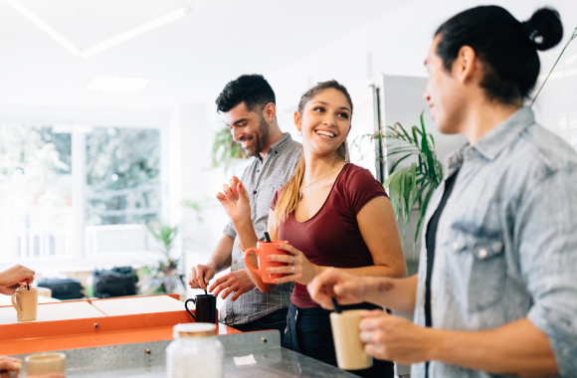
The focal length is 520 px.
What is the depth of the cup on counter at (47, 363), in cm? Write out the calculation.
Edge pixels: (25, 364), (64, 364)
Real size ≈ 7.5 cm
Size in the image = 64 - 25 = 39 px
Depth = focal length * real size / size in the image = 520 * 7.5 / 39 = 100.0 cm
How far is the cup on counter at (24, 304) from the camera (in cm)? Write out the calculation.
Edge pixels: (24, 288), (24, 321)
Real size ≈ 9.7 cm
Size in the image = 321 - 288 = 33 px
Depth = focal length * real size / size in the image = 520 * 9.7 / 33 = 152.8 cm
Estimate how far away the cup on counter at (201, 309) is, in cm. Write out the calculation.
Edge pixels: (185, 308), (216, 309)
Real size ≈ 8.9 cm
Size in the image = sqrt((216 - 185)^2 + (309 - 308)^2) = 31 px
Depth = focal length * real size / size in the image = 520 * 8.9 / 31 = 149.3 cm
